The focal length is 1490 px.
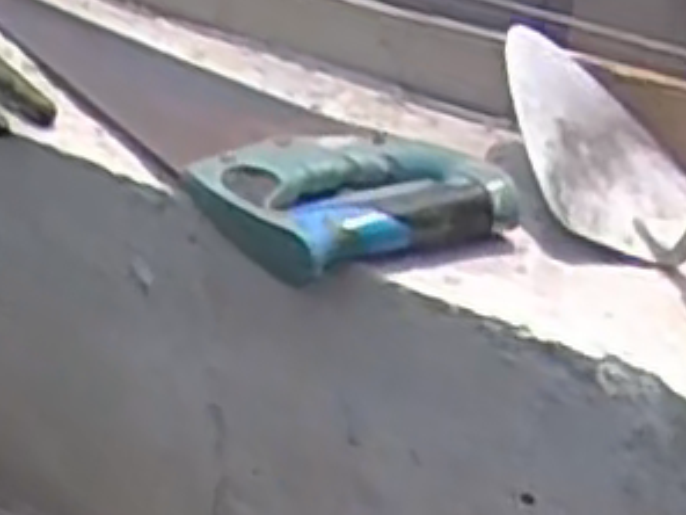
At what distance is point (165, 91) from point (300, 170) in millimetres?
150

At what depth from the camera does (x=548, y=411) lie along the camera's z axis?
681 millimetres

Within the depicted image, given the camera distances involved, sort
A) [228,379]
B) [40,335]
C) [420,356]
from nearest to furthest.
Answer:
[420,356]
[228,379]
[40,335]

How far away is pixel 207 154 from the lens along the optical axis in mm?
787

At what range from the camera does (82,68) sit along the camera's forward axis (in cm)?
90.0

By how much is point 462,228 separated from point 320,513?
0.604ft

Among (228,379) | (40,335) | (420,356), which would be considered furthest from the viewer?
(40,335)

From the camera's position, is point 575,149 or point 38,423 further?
point 38,423

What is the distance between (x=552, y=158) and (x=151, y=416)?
28.5 centimetres

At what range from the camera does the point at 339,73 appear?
0.901 metres

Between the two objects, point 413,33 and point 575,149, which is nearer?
point 575,149

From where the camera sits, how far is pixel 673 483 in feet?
2.138

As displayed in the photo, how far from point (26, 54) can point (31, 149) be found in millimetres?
117

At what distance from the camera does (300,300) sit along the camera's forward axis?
2.324 feet

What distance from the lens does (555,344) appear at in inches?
26.35

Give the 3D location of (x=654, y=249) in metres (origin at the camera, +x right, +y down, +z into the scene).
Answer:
(0.150, -0.004, 0.716)

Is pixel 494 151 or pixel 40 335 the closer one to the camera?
pixel 494 151

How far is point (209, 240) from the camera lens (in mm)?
751

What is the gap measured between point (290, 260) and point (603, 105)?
0.202 meters

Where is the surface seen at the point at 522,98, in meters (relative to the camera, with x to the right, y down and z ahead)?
(0.093, -0.082, 0.774)

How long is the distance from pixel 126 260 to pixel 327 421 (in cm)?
15.3

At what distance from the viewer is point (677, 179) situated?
763 mm

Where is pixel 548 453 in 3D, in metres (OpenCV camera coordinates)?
(0.095, 0.091, 0.690)
